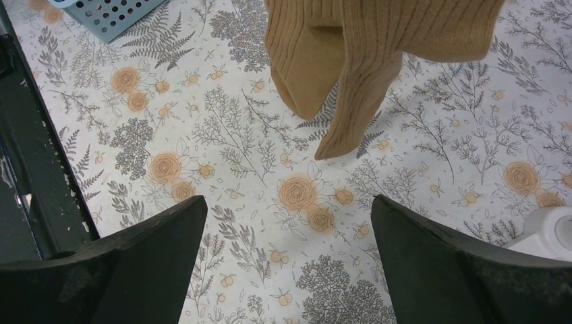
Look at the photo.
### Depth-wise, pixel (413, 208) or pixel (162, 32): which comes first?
pixel (413, 208)

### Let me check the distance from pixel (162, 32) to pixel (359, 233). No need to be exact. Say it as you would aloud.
thirty-nine centimetres

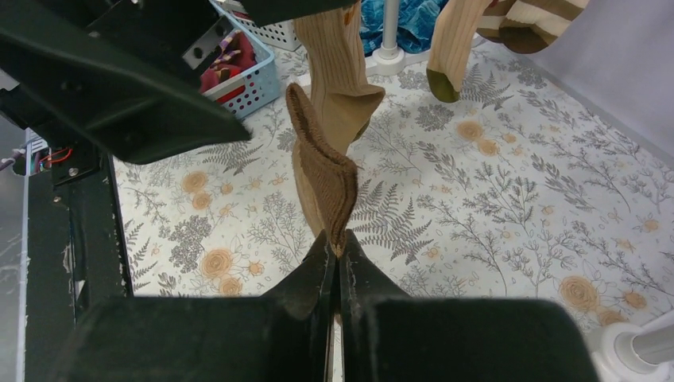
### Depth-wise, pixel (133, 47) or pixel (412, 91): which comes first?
pixel (133, 47)

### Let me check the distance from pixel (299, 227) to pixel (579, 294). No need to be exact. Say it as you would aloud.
thirty-four centimetres

